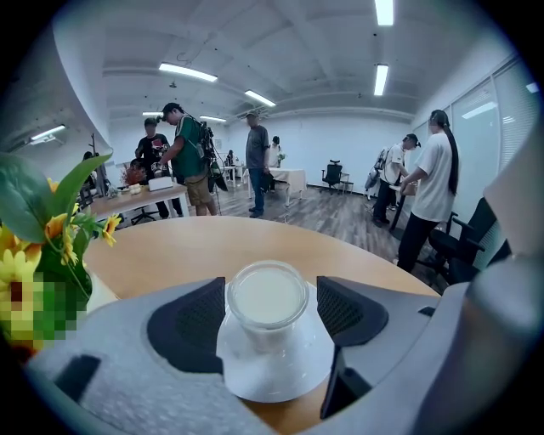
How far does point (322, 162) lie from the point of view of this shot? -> Estimated at 13.8 ft.
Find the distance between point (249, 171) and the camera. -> Roughly 6.7 ft.
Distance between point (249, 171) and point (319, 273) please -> Estimated: 6.8 ft.
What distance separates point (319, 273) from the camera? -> Approximately 0.6 ft.
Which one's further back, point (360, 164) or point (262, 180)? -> Probably point (360, 164).
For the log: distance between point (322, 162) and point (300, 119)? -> Looks like 6.1 ft.
